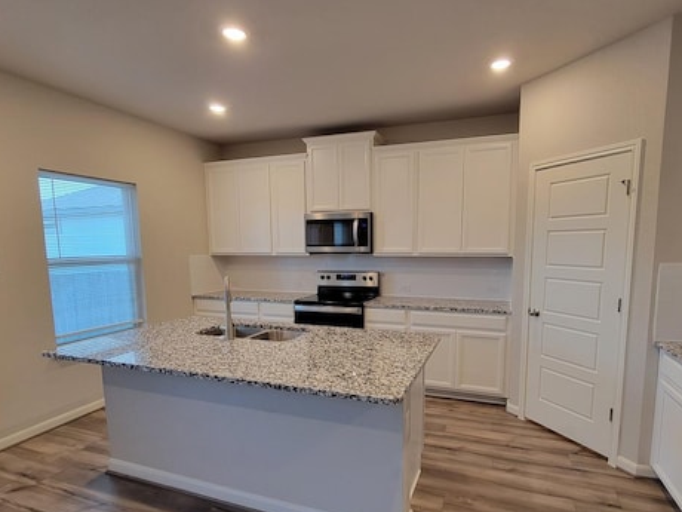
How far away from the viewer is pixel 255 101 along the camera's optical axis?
3.49m

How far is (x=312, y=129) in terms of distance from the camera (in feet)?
14.3

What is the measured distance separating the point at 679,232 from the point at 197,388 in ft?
9.47

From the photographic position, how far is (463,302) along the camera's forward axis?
12.3 feet

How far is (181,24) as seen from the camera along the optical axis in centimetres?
229

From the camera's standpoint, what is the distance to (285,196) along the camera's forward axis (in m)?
4.39

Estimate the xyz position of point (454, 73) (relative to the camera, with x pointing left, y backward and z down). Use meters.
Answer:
(-0.84, -2.87, -1.33)

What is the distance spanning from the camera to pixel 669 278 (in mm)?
2122

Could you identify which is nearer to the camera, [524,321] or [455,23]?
[455,23]

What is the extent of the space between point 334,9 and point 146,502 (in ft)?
9.54

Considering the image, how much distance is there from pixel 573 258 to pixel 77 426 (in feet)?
13.4

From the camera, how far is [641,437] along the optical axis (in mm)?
2208

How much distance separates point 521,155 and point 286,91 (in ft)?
6.43

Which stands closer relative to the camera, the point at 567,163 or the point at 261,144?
the point at 567,163

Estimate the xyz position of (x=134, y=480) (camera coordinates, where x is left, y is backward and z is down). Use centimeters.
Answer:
(129, -240, 141)

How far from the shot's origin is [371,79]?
300cm

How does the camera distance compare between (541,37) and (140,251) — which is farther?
(140,251)

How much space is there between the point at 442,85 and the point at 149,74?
2191 millimetres

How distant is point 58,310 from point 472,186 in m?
3.73

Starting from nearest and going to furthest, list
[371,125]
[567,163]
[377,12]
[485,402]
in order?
[377,12] → [567,163] → [485,402] → [371,125]

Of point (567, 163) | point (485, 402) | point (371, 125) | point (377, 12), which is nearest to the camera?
point (377, 12)

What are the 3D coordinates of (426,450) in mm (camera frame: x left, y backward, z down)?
(-609, -2594, 1377)

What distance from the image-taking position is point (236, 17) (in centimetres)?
221
